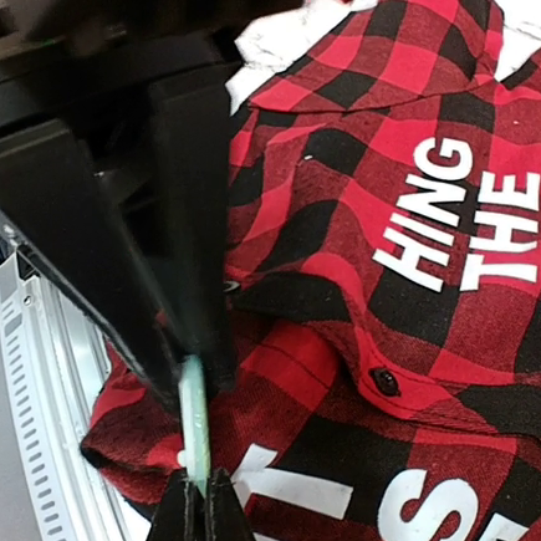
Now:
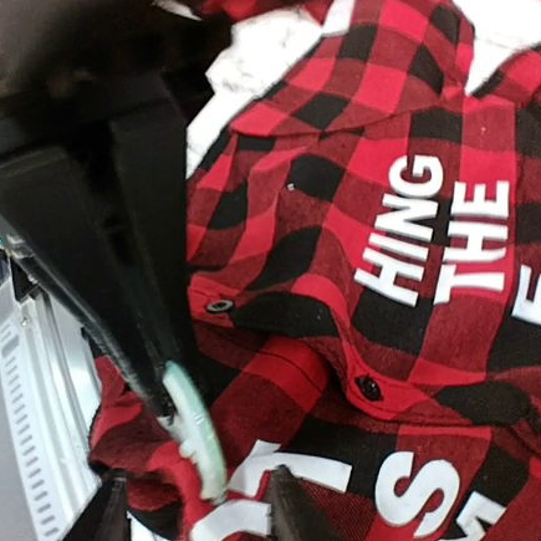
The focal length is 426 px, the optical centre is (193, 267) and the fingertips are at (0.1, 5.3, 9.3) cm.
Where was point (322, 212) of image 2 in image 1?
[340, 185]
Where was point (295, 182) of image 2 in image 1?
[313, 153]
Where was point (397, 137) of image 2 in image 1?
[425, 118]
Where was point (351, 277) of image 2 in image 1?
[369, 257]
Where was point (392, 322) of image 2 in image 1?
[414, 308]
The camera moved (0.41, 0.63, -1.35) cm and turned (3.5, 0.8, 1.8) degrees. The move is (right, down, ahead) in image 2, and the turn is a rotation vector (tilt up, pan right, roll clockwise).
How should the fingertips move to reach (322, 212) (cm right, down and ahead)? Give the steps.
Match in image 1: (340, 185)
Lens distortion: too large to triangulate
Depth by eye ≈ 25.4 cm
Right of the camera ≈ 8.0 cm
Down from the camera ≈ -3.4 cm
Offset = (right, down, depth) - fingertips = (8.0, -3.4, 25.4) - (0.1, 5.3, 9.3) = (7.9, -8.7, 16.1) cm
Is that point where the fingertips would close? no
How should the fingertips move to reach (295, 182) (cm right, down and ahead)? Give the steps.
Match in image 1: (313, 153)
Lens distortion: small
With the camera's turn undone = (313, 153) rotated by (-3.5, -0.8, -1.8) degrees = (302, 177)
Shift in x = 302 - 295 = 7 px, too small to triangulate
Depth by eye ≈ 27.7 cm
Right of the camera ≈ 6.8 cm
Down from the camera ≈ -5.7 cm
Offset = (right, down, depth) - fingertips = (6.8, -5.7, 27.7) - (0.1, 5.3, 9.3) = (6.7, -11.0, 18.4) cm
Is that point where the fingertips would close? no
